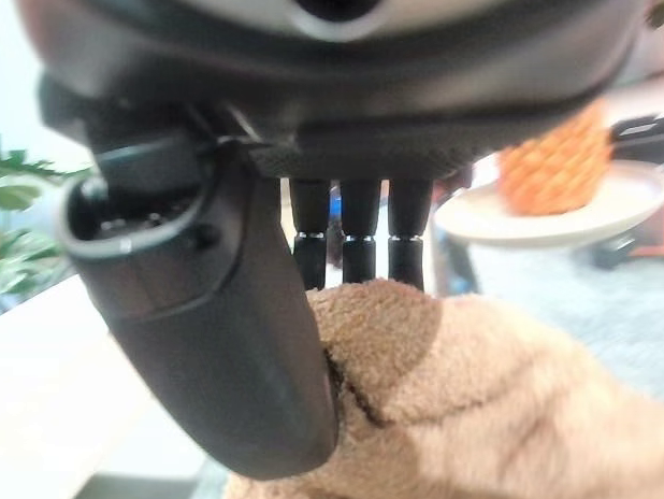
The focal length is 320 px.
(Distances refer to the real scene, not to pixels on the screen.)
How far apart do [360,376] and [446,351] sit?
0.02 meters

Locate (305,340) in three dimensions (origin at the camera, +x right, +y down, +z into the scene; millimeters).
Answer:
(-5, 18, 63)

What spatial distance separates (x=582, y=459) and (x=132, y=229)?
103mm

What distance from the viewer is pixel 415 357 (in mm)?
78

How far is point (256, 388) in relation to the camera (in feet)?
0.19

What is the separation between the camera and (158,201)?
0.160 ft

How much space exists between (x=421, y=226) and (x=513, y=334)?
0.06 metres

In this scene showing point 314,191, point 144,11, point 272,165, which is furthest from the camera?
point 314,191

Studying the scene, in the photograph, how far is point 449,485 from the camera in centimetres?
7.3

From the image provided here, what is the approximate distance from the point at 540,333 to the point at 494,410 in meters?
0.02

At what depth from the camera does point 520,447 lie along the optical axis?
74mm

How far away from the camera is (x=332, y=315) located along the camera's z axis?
0.08 metres

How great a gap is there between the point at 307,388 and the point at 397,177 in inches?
2.08

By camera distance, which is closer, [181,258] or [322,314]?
[181,258]

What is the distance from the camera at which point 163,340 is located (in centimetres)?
4.9

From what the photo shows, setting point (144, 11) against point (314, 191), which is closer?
point (144, 11)

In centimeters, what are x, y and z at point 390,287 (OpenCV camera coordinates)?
(1.5, 1.0, 8.5)

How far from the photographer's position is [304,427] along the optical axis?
0.07m

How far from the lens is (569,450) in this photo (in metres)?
0.07

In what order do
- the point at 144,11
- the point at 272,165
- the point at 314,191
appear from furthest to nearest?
the point at 314,191 → the point at 272,165 → the point at 144,11

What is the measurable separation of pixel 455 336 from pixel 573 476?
3.9 centimetres

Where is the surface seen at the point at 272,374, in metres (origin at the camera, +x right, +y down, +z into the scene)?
(-0.011, 0.022, 0.057)

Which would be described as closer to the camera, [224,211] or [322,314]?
[224,211]
